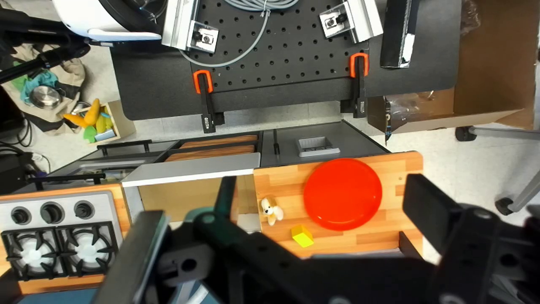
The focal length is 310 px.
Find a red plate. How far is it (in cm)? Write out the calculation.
Location: (342, 194)
Endpoints: (302, 195), (382, 195)
Span in pixels = 382 - 302 = 80 px
Actual span ~ 18.4 cm
Depth = focal length * actual span / span in pixels = 310 * 18.4 / 80 = 71.3 cm
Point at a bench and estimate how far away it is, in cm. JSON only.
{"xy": [394, 168], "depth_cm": 71.3}
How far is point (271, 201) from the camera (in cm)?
72.2
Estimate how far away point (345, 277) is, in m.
0.087
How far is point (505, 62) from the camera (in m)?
0.987
